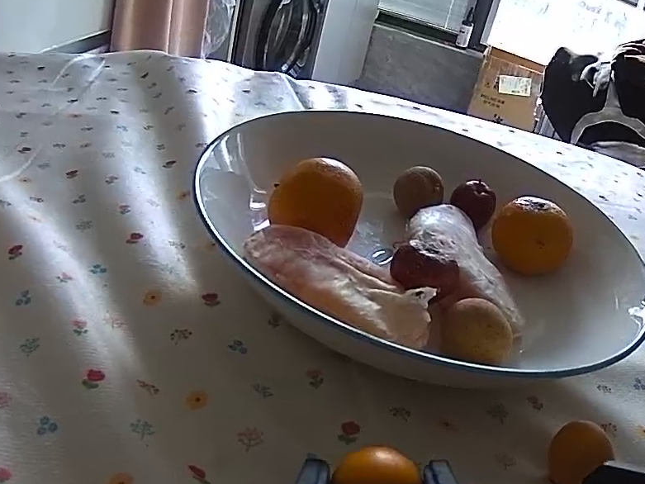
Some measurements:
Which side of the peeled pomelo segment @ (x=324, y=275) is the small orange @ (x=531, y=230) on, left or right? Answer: right
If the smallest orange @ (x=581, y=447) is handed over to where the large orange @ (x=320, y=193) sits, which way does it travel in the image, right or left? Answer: left
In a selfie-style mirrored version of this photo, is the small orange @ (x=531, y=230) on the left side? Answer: yes
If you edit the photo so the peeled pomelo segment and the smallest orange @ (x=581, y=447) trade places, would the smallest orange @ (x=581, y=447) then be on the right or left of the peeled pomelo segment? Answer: left
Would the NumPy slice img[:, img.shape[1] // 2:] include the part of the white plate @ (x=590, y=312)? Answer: yes
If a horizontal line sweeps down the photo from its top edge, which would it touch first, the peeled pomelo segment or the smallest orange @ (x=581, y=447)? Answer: the peeled pomelo segment
